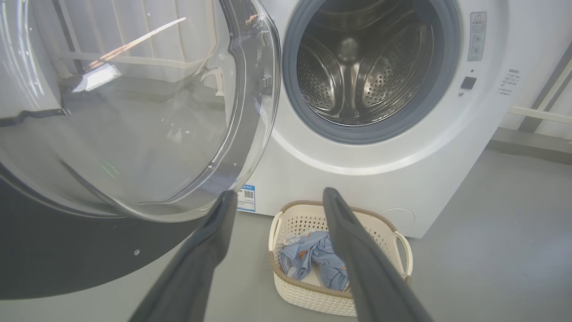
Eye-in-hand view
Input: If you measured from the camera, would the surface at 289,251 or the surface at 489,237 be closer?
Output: The surface at 289,251.
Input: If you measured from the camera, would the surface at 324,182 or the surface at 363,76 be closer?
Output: The surface at 363,76.
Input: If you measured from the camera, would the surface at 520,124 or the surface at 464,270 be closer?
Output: The surface at 464,270.
